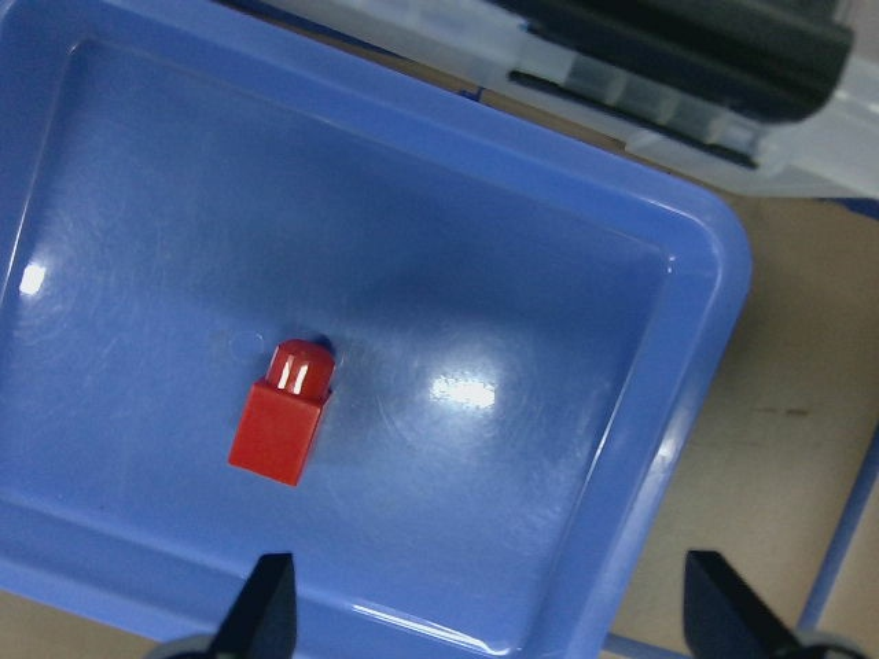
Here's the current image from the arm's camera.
**Question:** Gripper aimed at the red block, within 5 centimetres? Reply YES or NO.
**Answer:** NO

**Question:** How far ahead along the tool axis is the red block from the TCP? Round it.
**Answer:** 11 centimetres

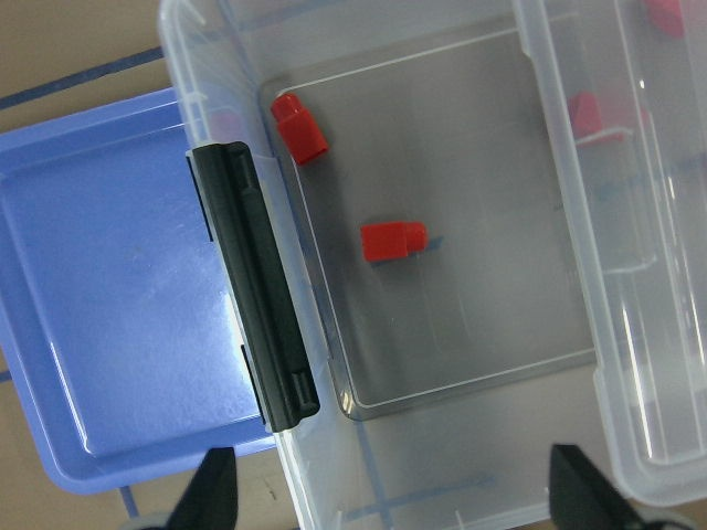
**Question:** How far ahead along the tool axis is the red block at (305, 142) from the TCP? Round it.
**Answer:** 29 centimetres

